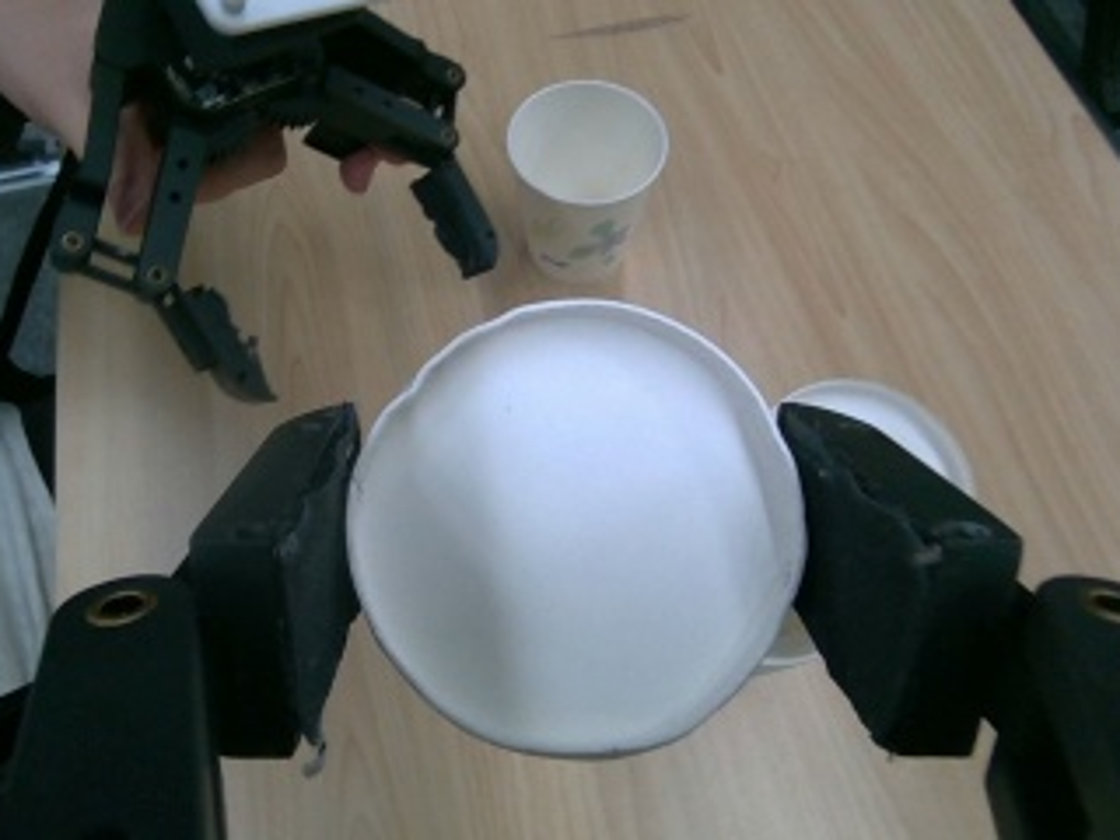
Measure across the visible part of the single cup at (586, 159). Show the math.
Real size ≈ 9.2 cm
Edges: (586, 82), (586, 278)
Size in the image = 278 − 82 = 196 px
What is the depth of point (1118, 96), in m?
1.267
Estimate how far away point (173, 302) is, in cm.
21.7
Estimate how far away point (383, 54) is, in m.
0.251
